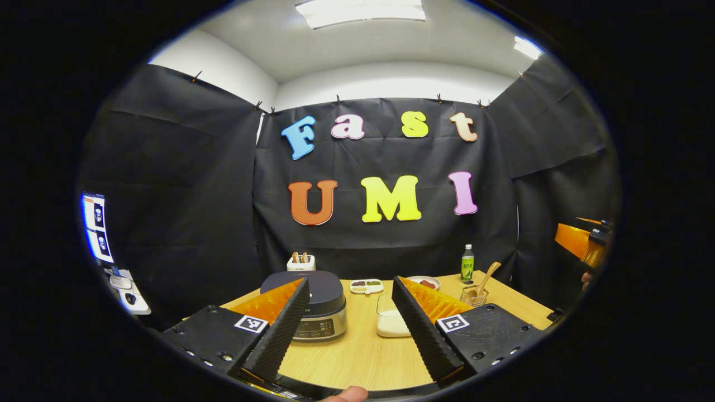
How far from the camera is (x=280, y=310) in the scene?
85mm

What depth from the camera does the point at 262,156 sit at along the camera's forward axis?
107.1cm

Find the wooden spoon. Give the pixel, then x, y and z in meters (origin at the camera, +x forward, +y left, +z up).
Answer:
(491, 269), at (0.380, -0.406, -0.227)

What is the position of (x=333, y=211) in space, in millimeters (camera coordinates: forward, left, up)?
(1002, 129, -56)

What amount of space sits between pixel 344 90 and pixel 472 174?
142.3 centimetres

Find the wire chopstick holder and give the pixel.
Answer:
(472,295)

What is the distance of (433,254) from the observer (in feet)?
3.00

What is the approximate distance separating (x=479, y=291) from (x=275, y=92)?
2.50 metres

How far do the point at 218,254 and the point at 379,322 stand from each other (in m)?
0.91

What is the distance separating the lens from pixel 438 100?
1009 mm

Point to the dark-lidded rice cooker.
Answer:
[313,298]

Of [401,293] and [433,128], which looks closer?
[401,293]

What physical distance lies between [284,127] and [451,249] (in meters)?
1.44

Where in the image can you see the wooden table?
(357,357)

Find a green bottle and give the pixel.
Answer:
[467,262]

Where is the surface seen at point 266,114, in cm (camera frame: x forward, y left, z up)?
(113.5, 72.3, 80.8)

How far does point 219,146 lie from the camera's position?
0.79 metres

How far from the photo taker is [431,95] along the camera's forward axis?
1.05m

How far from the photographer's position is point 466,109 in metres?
0.95

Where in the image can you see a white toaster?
(301, 261)

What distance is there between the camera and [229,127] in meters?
0.83

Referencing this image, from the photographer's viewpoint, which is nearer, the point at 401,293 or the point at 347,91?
the point at 401,293

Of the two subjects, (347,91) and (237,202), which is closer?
(237,202)
